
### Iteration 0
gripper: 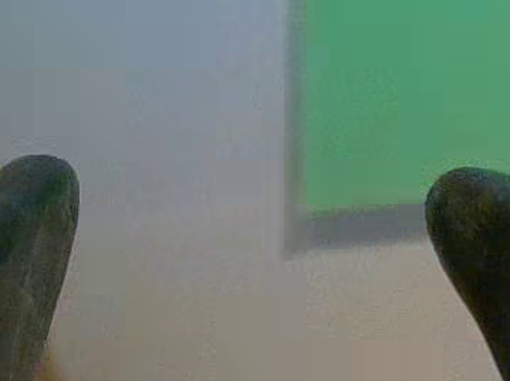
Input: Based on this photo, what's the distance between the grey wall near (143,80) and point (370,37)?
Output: 18.3 cm.
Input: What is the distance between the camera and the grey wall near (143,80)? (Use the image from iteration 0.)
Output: 45.6 cm.
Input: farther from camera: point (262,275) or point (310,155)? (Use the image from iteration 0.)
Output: Point (262,275).

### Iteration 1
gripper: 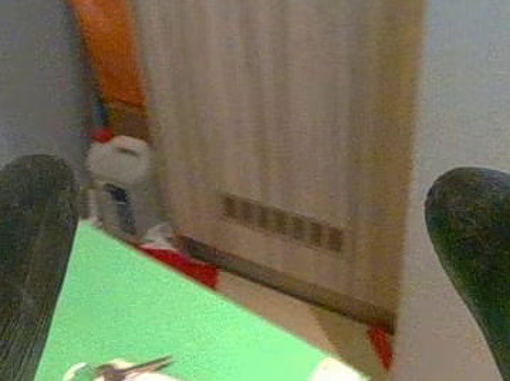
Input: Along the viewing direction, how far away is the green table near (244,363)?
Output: 41.2 cm.
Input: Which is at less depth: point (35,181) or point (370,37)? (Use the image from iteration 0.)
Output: Point (35,181).
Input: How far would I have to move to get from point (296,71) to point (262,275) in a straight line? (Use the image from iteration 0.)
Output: 22.8 cm.

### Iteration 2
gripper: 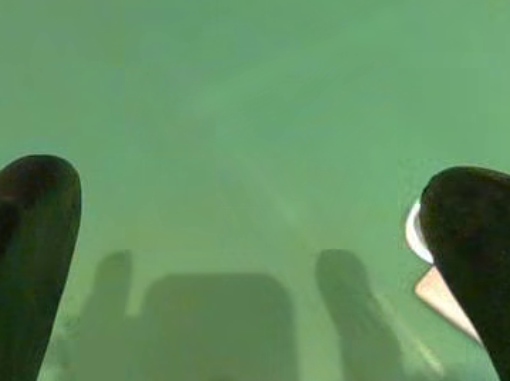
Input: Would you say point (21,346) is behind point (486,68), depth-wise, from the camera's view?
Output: No.
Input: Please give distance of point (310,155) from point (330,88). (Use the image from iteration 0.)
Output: 6.6 cm.
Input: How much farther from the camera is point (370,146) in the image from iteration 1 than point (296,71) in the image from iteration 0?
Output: 40.1 cm.

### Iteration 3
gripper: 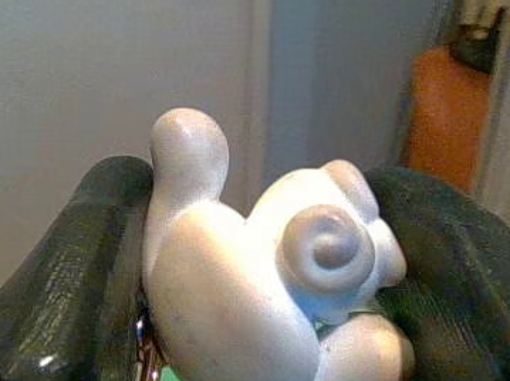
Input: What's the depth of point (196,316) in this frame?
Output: 7.5 cm.
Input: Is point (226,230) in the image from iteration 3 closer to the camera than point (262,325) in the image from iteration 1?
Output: Yes.
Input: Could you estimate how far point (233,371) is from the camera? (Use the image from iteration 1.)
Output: 40.7 cm.
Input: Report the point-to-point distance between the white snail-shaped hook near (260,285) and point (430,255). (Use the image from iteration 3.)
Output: 2.2 cm.
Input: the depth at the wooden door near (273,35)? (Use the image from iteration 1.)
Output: 84.0 cm.
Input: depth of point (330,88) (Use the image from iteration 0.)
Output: 48.1 cm.
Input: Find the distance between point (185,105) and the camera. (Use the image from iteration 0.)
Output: 47.4 cm.
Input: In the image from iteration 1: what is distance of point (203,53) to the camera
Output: 91.1 cm.
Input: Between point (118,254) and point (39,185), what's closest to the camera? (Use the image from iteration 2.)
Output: Point (39,185).
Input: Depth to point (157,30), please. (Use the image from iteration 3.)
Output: 88.7 cm.
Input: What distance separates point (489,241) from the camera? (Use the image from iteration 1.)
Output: 8.9 cm.
